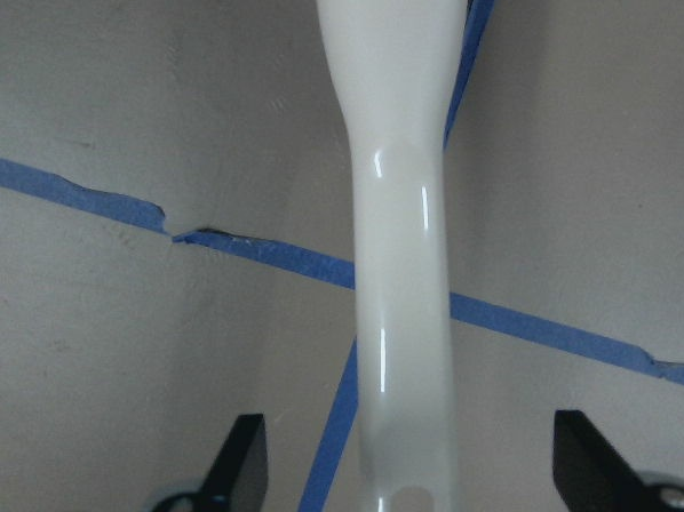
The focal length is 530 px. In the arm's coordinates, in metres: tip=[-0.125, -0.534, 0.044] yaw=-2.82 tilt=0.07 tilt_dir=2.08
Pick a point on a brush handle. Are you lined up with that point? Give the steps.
Brush handle: pixel (392, 17)
Where the gripper would land: (408, 432)
Gap right in the image ~ -0.003 m
Gap up in the image ~ 0.116 m
Image right, in the arm's axes = (cos(yaw), sin(yaw)) = (cos(-2.82), sin(-2.82)) = (-0.949, -0.316)
Image up, in the arm's axes = (-sin(yaw), cos(yaw)) = (0.316, -0.949)
Move = gap right * image right + gap up * image up = -0.003 * (-0.949, -0.316) + 0.116 * (0.316, -0.949) = (0.040, -0.109) m
New position = tip + move = (-0.125, -0.534) + (0.040, -0.109) = (-0.085, -0.643) m
Distance to move = sqrt(0.040**2 + (-0.109)**2) = 0.116 m
Lined up (within 0.02 m)? 0.116 >= 0.02, so no
